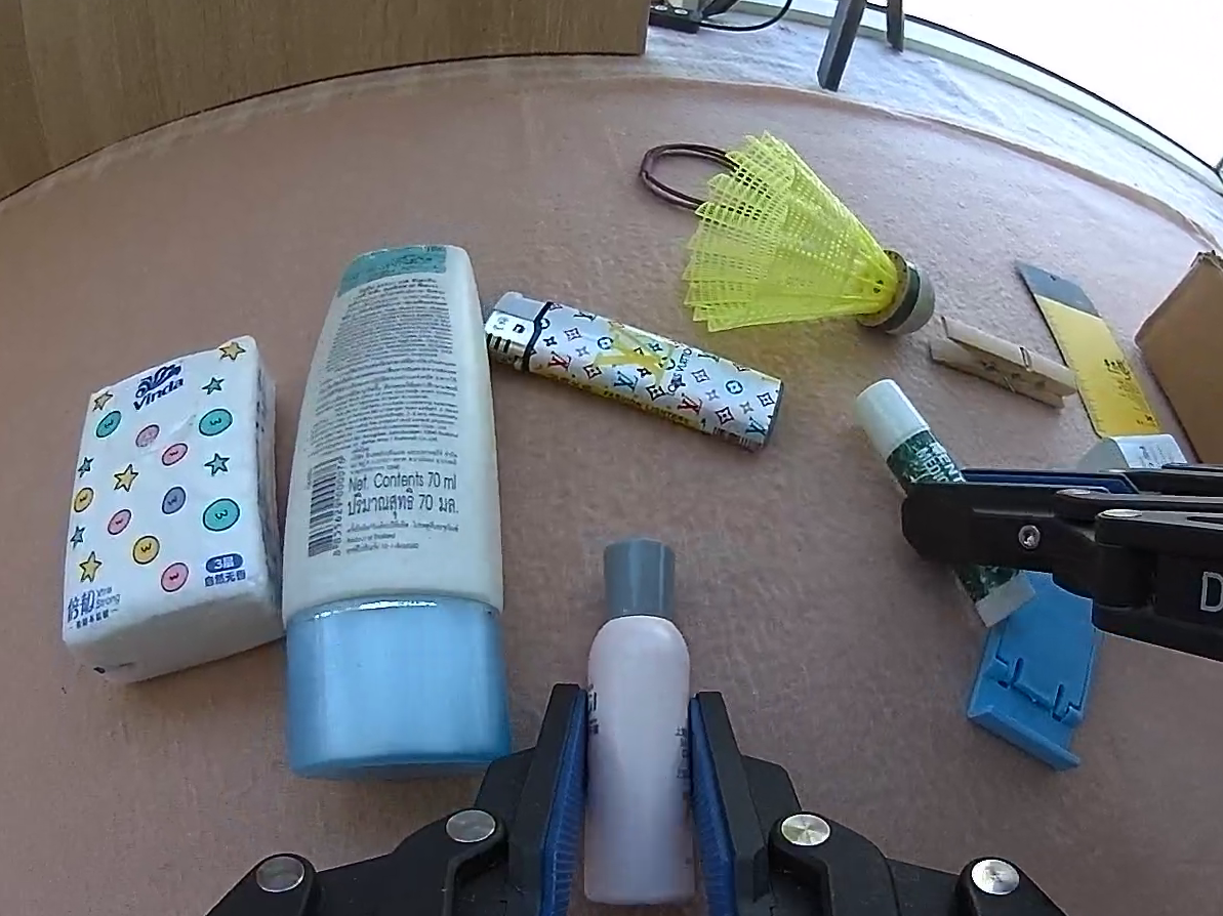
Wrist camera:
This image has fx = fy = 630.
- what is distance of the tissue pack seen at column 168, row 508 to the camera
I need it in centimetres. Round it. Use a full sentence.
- Relative to the camera, the tissue pack seen at column 168, row 508 sits at a depth of 11 centimetres.
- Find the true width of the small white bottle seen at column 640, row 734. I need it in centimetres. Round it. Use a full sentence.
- For the small white bottle seen at column 640, row 734, the width is 2 centimetres.
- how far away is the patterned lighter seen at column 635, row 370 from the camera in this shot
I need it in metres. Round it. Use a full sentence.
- Along the camera's viewing axis, the patterned lighter seen at column 635, row 370 is 0.16 metres out.
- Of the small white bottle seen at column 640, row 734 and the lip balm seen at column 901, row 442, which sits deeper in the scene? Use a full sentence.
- Comparing the lip balm seen at column 901, row 442 and the small white bottle seen at column 640, row 734, the more distant object is the lip balm.
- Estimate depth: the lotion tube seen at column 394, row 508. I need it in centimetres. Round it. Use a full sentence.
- The lotion tube seen at column 394, row 508 has a depth from the camera of 11 centimetres.
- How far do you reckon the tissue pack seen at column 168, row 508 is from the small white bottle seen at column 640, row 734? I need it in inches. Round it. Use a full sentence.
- As the crow flies, the tissue pack seen at column 168, row 508 to the small white bottle seen at column 640, row 734 is 4 inches.
